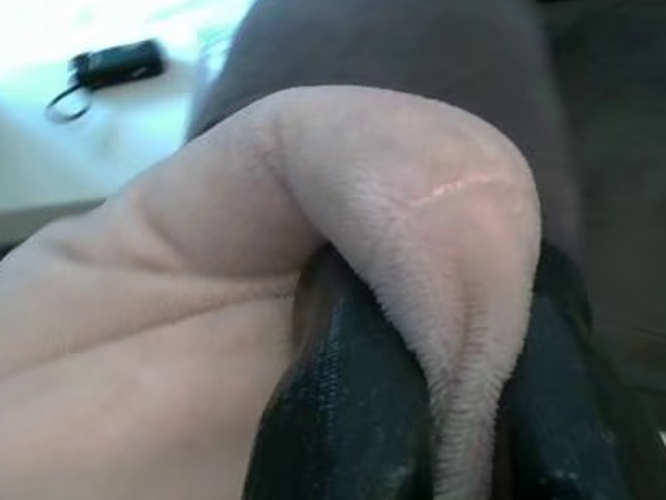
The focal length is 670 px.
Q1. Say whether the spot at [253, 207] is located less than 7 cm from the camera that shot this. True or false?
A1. false

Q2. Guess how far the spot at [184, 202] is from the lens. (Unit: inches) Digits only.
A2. 4.2

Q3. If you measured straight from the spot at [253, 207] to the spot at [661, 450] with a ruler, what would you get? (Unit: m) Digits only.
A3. 0.062

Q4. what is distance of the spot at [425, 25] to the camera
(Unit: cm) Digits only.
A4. 47.0

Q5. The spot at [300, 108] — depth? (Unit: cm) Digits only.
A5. 9.1

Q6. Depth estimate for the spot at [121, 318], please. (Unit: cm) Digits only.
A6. 10.8

